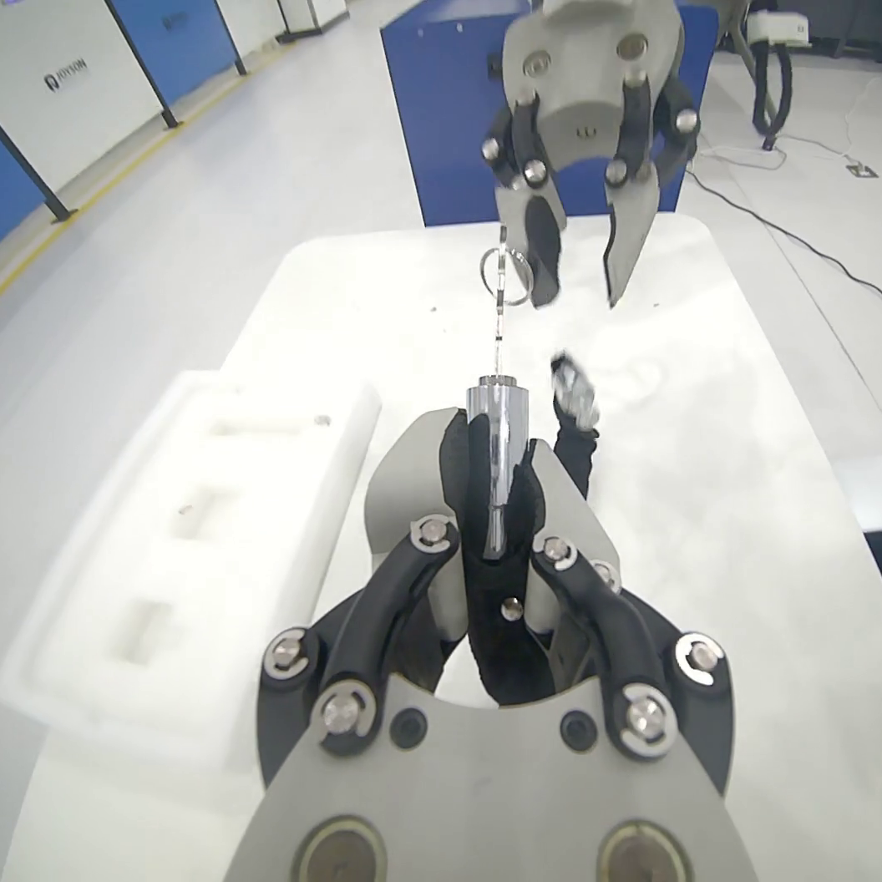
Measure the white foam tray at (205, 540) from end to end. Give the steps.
Actual span ≈ 28.4 cm
Opposite edges: (103, 743), (285, 389)
Span in the image = √((285 - 103)² + (743 - 389)²) = 398 px
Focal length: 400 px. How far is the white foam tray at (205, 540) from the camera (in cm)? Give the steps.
Distance = focal length × actual span / span in the image = 400 × 28.4 / 398 = 28.5 cm
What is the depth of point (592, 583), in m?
0.08
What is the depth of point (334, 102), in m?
2.75
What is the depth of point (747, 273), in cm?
140.9
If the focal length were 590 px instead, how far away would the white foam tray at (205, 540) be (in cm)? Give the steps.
Distance = focal length × actual span / span in the image = 590 × 28.4 / 398 = 42.1 cm
